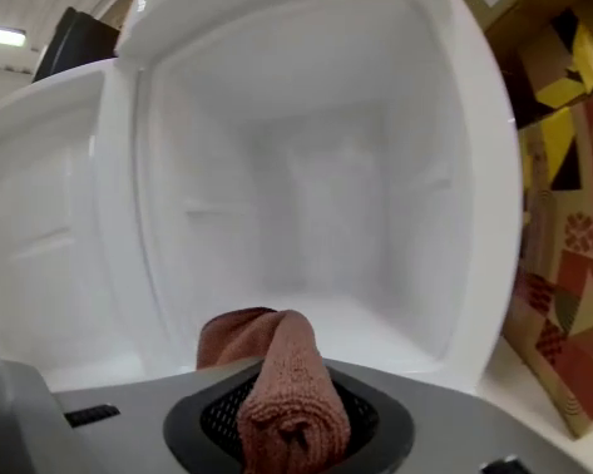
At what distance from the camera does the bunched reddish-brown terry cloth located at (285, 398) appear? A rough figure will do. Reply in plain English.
Approximately 46 millimeters.

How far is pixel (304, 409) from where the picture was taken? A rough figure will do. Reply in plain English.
Pixel (304, 409) sits about 44 millimeters away.

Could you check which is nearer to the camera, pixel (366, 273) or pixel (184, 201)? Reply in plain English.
It's pixel (184, 201).

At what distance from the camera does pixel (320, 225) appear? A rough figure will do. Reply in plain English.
I'd say 275 millimeters.

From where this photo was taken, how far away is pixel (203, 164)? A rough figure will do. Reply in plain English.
That's 193 millimeters.

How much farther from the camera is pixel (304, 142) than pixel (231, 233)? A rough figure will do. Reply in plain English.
Roughly 37 millimeters farther from the camera.

